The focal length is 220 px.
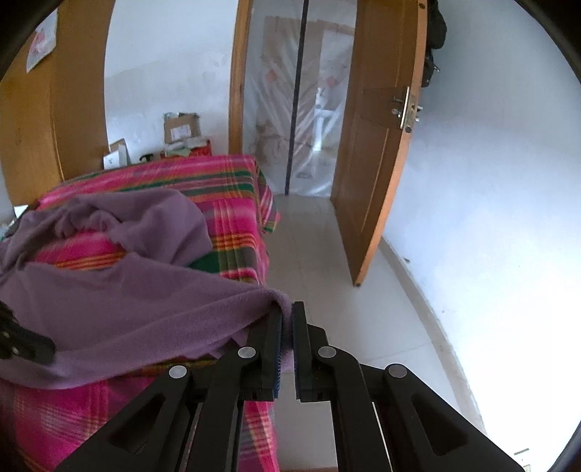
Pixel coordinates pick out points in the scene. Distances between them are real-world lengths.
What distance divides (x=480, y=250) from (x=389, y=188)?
1.617ft

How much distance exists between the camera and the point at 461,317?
779mm

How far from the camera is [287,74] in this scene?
4.361ft

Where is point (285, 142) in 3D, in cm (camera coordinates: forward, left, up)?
(170.3, 3.1, 88.8)

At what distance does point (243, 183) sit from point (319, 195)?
5.665 ft

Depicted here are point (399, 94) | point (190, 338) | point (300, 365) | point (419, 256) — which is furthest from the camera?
point (419, 256)

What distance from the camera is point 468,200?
28.81 inches

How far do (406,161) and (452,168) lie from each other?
36.9cm

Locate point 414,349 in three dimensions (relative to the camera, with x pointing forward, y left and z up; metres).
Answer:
(0.894, -0.615, -0.488)

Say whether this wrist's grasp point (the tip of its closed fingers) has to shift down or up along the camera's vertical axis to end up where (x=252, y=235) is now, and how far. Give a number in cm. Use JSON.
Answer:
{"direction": "up", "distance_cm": 5.5}

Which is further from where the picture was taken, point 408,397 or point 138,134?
point 138,134

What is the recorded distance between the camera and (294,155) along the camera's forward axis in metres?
1.789

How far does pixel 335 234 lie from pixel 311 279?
1.632 ft

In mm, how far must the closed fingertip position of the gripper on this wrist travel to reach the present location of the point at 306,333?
38

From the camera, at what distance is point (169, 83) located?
1.004m

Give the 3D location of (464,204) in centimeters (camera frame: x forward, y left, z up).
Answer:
(76.2, -78.3, 20.1)

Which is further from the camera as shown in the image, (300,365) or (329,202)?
(329,202)

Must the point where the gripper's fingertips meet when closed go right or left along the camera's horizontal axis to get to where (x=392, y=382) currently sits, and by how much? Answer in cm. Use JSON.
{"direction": "right", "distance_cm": 3.3}

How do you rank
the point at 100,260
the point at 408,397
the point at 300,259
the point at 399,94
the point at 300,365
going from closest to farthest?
the point at 408,397
the point at 300,365
the point at 100,260
the point at 399,94
the point at 300,259

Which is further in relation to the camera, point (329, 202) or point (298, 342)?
point (329, 202)

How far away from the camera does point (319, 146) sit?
1.761 m

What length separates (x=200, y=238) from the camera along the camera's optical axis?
25.0 centimetres

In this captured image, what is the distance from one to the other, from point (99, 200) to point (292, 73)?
1686 millimetres

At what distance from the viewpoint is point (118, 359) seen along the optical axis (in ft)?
0.328

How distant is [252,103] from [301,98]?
0.389 m

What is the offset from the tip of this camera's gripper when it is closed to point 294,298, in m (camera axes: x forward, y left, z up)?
(1.016, -0.025, -0.217)

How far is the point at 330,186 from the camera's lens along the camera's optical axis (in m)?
2.028
